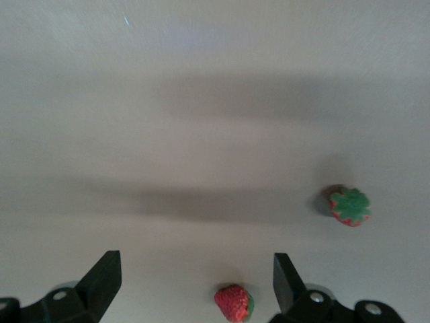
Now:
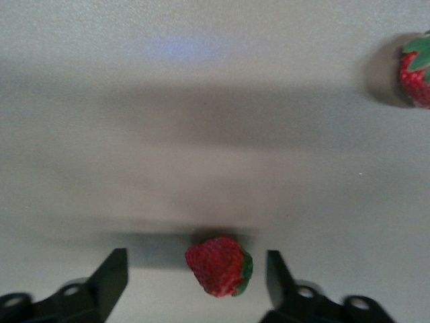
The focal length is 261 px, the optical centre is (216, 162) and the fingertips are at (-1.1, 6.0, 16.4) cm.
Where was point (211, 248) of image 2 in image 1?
[230, 295]
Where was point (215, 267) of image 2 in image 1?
[233, 307]
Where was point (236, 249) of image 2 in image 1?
[244, 295]
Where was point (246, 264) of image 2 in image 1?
[250, 304]
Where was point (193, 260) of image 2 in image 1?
[220, 302]
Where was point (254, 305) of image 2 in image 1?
out of view
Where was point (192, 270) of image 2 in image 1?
[219, 307]
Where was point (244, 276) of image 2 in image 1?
[249, 311]
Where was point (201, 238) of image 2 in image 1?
[223, 287]
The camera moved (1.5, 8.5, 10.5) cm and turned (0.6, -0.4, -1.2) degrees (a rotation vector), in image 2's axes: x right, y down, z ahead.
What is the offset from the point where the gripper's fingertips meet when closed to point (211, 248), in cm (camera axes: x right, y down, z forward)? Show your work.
Match in image 1: (230, 295)
Lens distortion: small
Corrected for the turn = (230, 295) rotated by (-0.6, 0.4, 1.2) degrees = (229, 299)
Parallax in y = 299 - 248 = 51 px
Pixels from centre = 299 - 162 = 137 px
Depth = (focal length · move down - pixels from centre · move ahead) / parallax = (261 · 8.5 - 137 · 10.5) / 51 = (2218.5 - 1438.5) / 51 = 780 / 51 = 15.3 cm
Right of the camera = (x - centre x) · depth / focal length = (211 - 216) · 15.3 / 261 = -0.3 cm
Down from the camera = (y - centre y) · depth / focal length = (248 - 162) · 15.3 / 261 = 5.0 cm
From the fingertips = (right, down, depth) - fingertips = (-0.3, 5.0, 15.3) - (-1.1, 6.0, 16.4) = (0.8, -1.0, -1.1) cm
Between the fingers? maybe
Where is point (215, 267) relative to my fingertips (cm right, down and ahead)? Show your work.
Match in image 1: (233, 307)
Lens distortion: small
Corrected for the turn = (233, 307) rotated by (-0.6, 0.4, 1.2) degrees = (232, 311)
Parallax in y = 311 - 267 = 44 px
Pixels from centre = 311 - 162 = 149 px
Depth = (focal length · move down - pixels from centre · move ahead) / parallax = (261 · 8.5 - 149 · 10.5) / 44 = (2218.5 - 1564.5) / 44 = 654 / 44 = 14.9 cm
Right of the camera = (x - centre x) · depth / focal length = (215 - 216) · 14.9 / 261 = -0.1 cm
Down from the camera = (y - centre y) · depth / focal length = (267 - 162) · 14.9 / 261 = 6.0 cm
From the fingertips = (right, down, depth) - fingertips = (-0.1, 6.0, 14.9) - (-1.1, 6.0, 16.4) = (1.0, 0.0, -1.5) cm
Between the fingers? yes
